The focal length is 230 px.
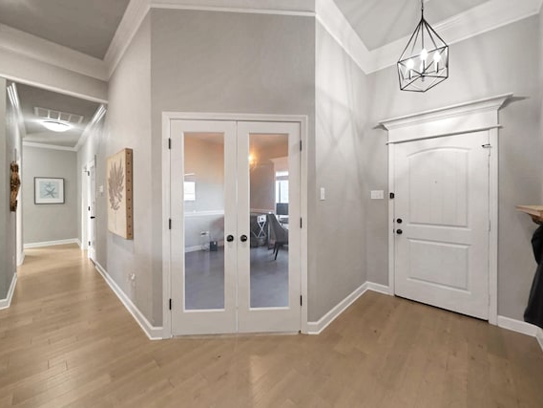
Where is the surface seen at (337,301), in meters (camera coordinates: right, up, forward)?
(0.74, -1.08, 2.54)

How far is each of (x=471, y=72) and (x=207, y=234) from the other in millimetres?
3249

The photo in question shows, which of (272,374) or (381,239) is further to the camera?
(381,239)

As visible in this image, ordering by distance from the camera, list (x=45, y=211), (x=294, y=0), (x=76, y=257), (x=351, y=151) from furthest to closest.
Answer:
(x=45, y=211)
(x=76, y=257)
(x=351, y=151)
(x=294, y=0)

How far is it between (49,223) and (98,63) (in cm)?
556

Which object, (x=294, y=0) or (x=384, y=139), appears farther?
(x=384, y=139)

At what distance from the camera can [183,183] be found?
2199 mm

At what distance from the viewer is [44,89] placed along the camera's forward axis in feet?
10.5

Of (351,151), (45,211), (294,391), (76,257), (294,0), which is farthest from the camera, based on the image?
(45,211)

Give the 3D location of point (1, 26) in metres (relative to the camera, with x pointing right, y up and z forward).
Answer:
(-2.97, 1.97, 2.75)

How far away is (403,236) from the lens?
9.44ft

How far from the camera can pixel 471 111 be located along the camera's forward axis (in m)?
2.31

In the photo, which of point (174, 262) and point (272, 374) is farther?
point (174, 262)

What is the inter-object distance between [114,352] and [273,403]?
4.83ft

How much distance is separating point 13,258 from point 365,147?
17.5 feet

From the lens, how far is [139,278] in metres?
2.51

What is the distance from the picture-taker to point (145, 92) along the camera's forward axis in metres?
2.32

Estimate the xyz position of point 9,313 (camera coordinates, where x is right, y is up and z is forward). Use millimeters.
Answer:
(-2965, -1246, 2819)

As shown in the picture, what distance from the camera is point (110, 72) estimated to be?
3400 millimetres

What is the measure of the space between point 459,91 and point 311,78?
1.70 metres

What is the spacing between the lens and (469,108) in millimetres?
2317

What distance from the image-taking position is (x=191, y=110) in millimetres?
2176

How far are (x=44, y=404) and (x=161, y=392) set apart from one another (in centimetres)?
71
